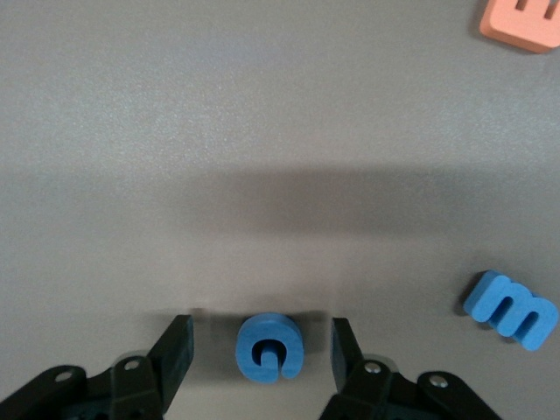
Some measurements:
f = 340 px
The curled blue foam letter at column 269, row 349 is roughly 30 millimeters across.
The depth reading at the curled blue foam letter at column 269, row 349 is 158 millimeters.
